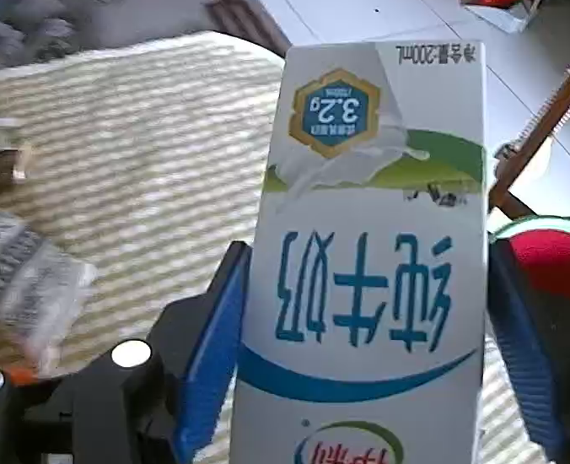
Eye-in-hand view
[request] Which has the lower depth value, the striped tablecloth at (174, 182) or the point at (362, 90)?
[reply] the point at (362, 90)
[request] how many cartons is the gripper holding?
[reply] the gripper is holding one carton.
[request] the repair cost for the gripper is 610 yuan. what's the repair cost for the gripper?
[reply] the repair cost is 610 yuan.
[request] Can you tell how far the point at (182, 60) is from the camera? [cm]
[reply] 40.5 centimetres
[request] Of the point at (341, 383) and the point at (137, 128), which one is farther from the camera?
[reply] the point at (137, 128)
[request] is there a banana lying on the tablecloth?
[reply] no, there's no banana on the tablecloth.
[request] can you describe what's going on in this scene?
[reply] a gripper with dark and blue fingers is holding a mostly white milk carton that looks upside down. behind it is a table with a pale patterned cloth, with some blurry stuff at the left edge. a pale tiled floor and something red show up on the right.
